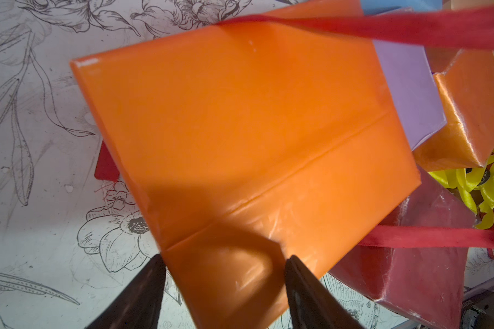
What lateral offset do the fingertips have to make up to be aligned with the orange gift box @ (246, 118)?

Right by 1.0 centimetres.

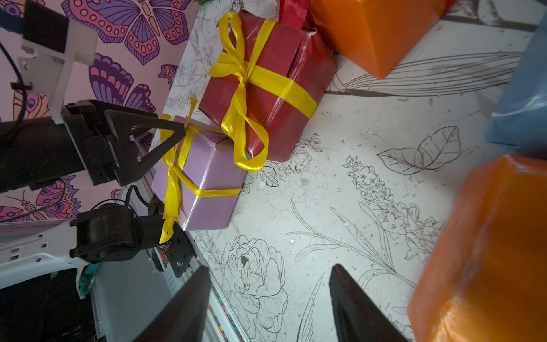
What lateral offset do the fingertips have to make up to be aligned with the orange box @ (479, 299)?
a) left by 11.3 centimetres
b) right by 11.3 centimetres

b)

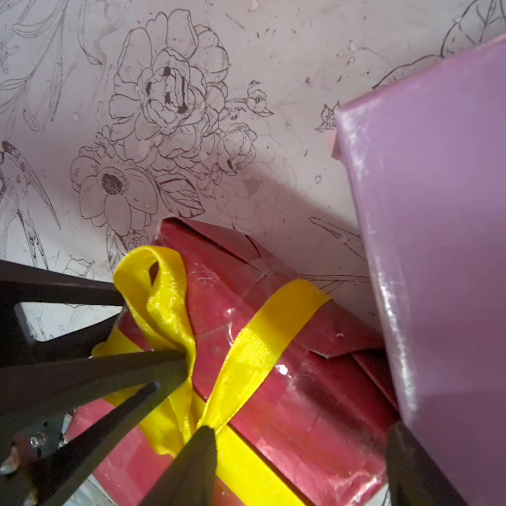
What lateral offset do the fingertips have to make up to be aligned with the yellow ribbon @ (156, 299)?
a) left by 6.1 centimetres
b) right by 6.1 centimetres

a)

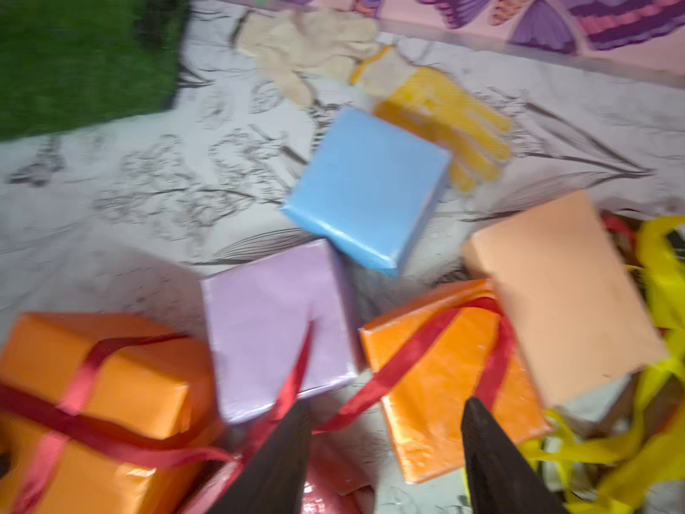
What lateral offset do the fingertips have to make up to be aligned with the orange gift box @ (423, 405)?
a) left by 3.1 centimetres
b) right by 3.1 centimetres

b)

